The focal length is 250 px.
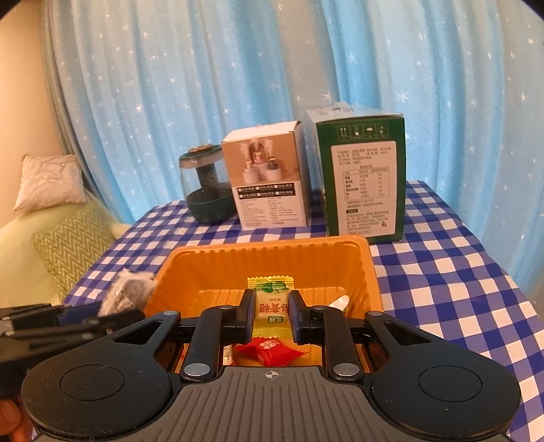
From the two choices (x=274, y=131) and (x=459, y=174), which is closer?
(x=274, y=131)

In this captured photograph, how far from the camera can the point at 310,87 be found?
1.706 feet

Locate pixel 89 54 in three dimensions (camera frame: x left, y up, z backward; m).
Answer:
(0.861, 0.858, -0.737)

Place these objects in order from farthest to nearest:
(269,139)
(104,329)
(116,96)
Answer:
(116,96)
(269,139)
(104,329)

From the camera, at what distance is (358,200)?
0.360 meters

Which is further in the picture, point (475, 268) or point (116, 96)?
point (116, 96)

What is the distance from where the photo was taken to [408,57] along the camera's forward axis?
1.372 feet

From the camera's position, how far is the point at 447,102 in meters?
0.485

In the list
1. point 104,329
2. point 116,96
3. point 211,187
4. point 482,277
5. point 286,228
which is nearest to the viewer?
point 104,329

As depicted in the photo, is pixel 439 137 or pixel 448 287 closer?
pixel 448 287

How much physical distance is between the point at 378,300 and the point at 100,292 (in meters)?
0.479

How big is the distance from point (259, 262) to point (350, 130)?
0.706 feet

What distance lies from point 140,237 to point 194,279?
1.015ft

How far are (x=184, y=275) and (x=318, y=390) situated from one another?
33.7 cm

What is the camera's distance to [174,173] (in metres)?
0.967

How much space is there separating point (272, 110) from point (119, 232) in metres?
0.945

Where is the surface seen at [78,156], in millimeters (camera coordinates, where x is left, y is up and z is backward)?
(1097, 453, -1099)

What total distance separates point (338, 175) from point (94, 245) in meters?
1.159

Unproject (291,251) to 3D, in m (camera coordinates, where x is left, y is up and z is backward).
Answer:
(-0.026, -0.020, -0.324)

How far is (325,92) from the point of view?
51.9 centimetres

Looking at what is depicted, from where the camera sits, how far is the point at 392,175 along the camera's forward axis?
1.092 feet

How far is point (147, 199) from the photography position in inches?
44.52

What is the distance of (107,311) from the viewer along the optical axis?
0.172 metres
